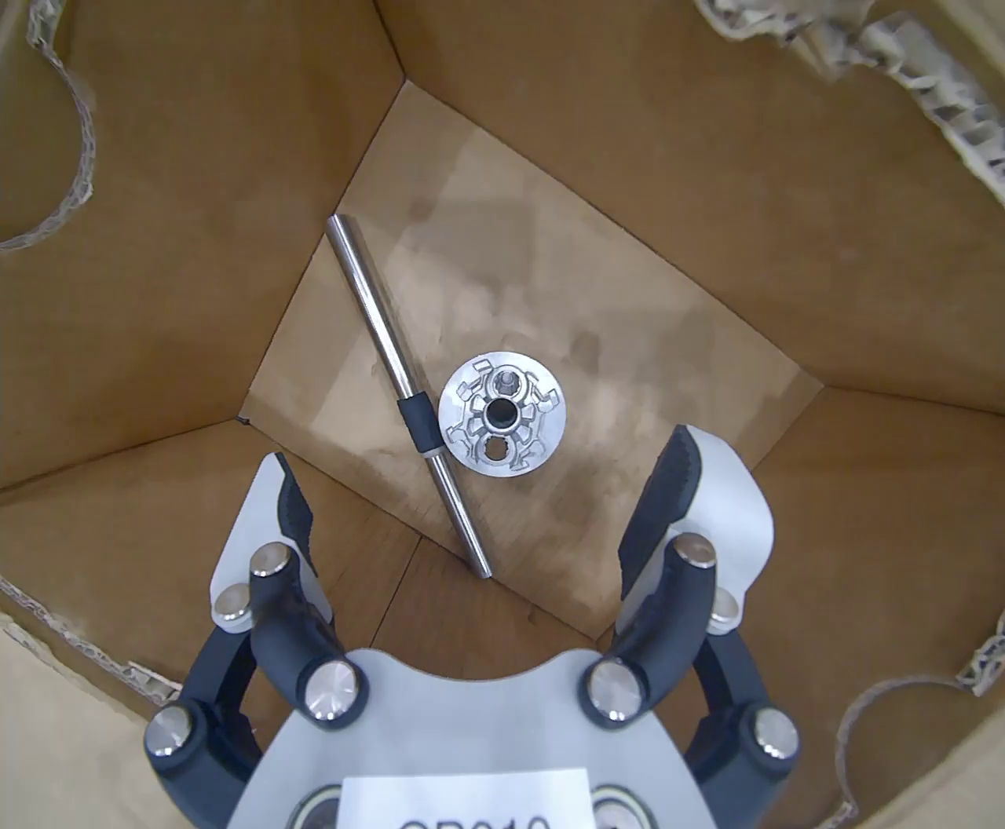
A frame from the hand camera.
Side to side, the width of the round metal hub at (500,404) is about 6.1cm.
